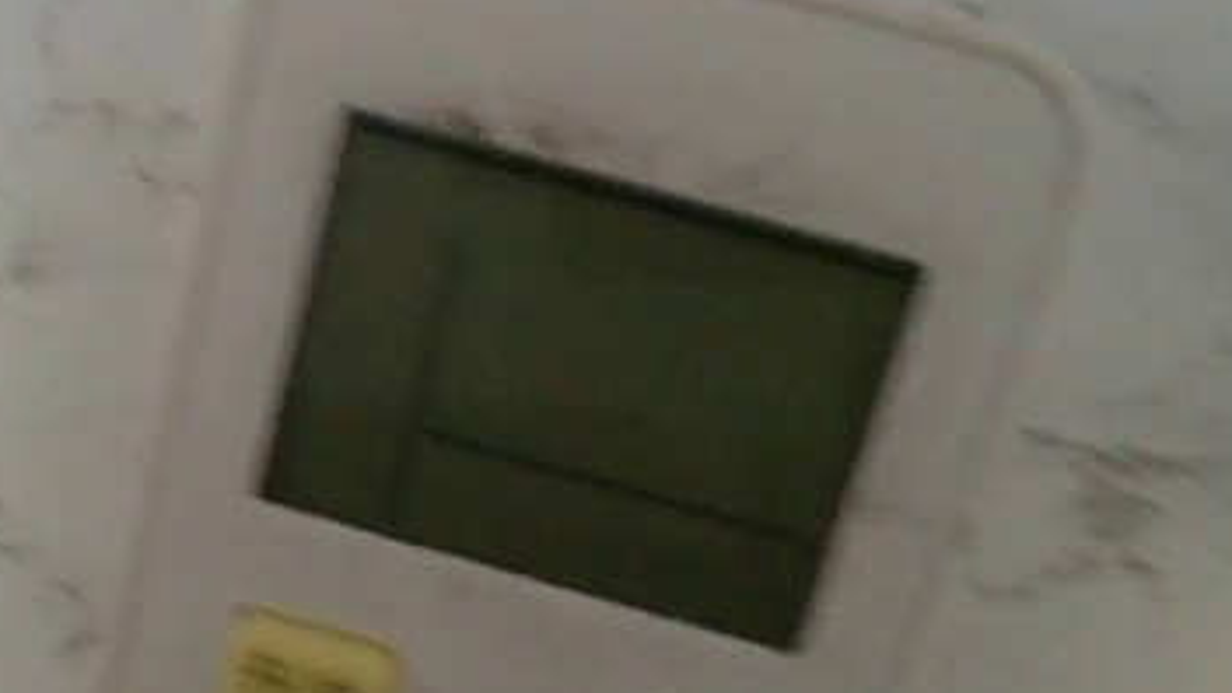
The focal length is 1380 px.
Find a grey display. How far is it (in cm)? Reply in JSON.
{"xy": [593, 379], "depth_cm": 8.8}
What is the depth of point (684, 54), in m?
0.09
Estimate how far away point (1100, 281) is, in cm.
10.0
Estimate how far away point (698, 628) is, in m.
0.09
